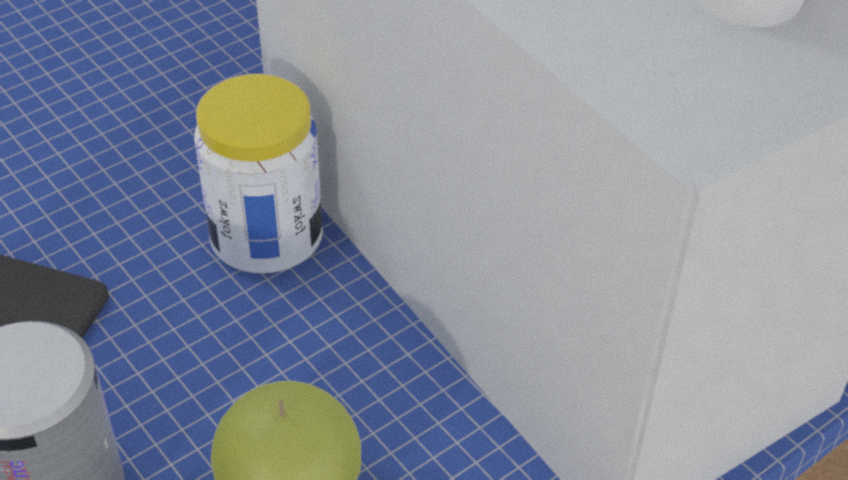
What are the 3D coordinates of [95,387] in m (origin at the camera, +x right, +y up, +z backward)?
(-0.165, -0.074, -0.653)

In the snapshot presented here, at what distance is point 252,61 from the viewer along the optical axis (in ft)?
3.269

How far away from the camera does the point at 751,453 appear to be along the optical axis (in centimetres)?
74.5

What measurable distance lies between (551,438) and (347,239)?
0.714ft

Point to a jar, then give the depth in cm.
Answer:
[259, 172], 77.3 cm

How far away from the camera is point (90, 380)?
0.646 meters

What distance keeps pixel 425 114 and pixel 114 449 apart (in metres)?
0.245

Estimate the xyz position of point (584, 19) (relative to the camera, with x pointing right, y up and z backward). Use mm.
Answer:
(74, 102, -600)

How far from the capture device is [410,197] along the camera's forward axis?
2.475ft

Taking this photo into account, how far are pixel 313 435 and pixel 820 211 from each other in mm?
275

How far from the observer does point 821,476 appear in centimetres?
115.1

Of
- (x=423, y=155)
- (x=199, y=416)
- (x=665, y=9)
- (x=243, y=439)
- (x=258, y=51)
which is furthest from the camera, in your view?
(x=258, y=51)

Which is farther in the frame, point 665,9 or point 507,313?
point 507,313

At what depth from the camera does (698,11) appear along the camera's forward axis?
605 mm

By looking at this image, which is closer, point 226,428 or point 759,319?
point 759,319

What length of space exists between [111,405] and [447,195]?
9.42 inches

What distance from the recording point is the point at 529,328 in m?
0.692

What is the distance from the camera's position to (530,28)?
0.594m
